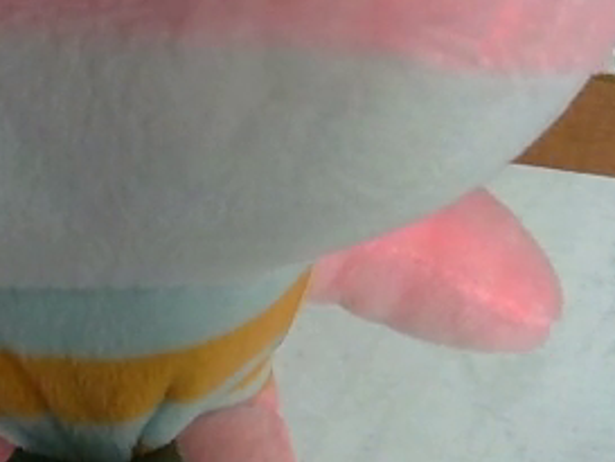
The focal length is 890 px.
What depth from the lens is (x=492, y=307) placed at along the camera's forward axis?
0.130 m

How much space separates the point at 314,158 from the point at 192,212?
0.010 m

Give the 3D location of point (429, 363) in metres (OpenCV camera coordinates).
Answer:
(0.030, 0.034, 0.232)

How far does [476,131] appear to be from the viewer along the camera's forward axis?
0.250ft

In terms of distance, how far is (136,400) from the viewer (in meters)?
0.096

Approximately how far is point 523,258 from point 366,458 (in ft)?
0.386

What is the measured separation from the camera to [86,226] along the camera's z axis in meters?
0.071

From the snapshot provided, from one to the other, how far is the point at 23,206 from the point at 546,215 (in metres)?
0.178

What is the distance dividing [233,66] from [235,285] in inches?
1.09

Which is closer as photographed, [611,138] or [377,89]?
[377,89]

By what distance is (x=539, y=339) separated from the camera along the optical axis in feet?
0.452

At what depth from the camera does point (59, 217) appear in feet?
0.228

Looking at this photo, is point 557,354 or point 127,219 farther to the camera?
point 557,354

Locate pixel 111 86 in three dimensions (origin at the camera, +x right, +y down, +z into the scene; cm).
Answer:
(-1.4, -1.0, 6.3)

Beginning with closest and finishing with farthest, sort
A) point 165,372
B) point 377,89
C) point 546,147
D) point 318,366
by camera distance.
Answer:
point 377,89, point 165,372, point 546,147, point 318,366

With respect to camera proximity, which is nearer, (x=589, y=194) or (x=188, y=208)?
(x=188, y=208)

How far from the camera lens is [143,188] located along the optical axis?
2.69 inches

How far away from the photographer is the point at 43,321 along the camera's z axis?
0.083 m

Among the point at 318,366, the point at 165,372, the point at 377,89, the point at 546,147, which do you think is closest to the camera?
the point at 377,89

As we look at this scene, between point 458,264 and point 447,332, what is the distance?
11 mm

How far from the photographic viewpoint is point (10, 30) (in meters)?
0.059

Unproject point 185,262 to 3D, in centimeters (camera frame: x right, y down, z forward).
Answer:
(-1.1, 0.3, 7.7)
